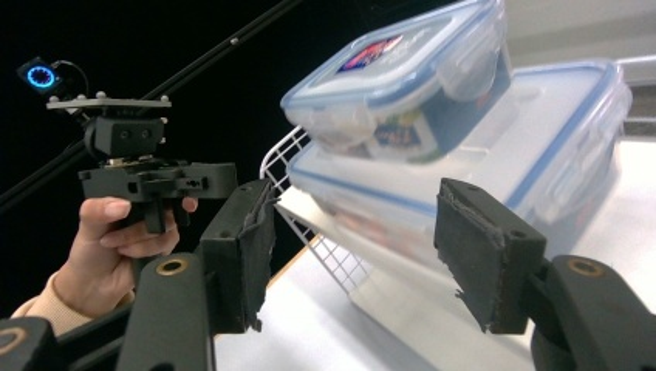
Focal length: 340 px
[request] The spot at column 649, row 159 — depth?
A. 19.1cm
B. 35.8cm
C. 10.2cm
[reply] A
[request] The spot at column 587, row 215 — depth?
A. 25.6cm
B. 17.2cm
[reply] B
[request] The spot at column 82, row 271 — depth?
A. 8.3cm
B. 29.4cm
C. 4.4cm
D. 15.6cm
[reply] B
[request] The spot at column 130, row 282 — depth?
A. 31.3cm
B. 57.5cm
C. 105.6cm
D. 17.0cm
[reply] A
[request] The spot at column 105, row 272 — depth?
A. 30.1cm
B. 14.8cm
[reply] A
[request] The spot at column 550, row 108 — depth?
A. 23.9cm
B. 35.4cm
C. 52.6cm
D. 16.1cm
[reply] D
